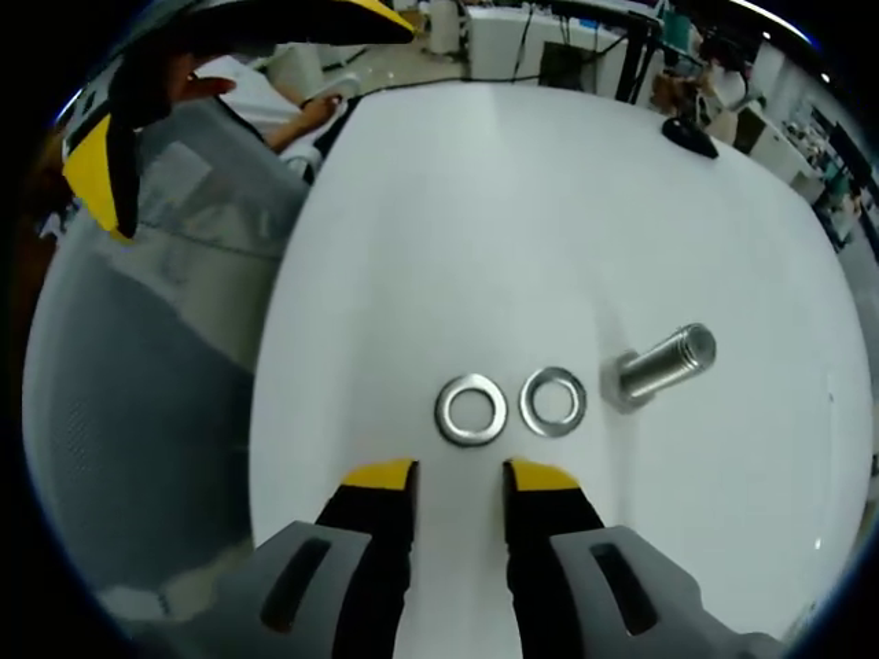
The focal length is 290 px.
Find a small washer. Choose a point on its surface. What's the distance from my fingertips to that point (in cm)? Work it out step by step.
Where the fingertips would meet: at (459, 468), depth ~ 12.5 cm
Small washer: at (469, 383), depth ~ 13.9 cm
Ahead = object depth - fingertip depth = 13.9 - 12.5 = 1.4 cm
Right of the fingertips ~ 0.5 cm
Down from the fingertips ~ -3.9 cm
Distance = sqrt(ahead**2 + right**2 + down**2) = sqrt(1.4**2 + 0.5**2 + (-3.9)**2) = 4.2 cm
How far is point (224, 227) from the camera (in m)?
0.167
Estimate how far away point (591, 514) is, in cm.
6.2
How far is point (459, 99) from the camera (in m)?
0.261
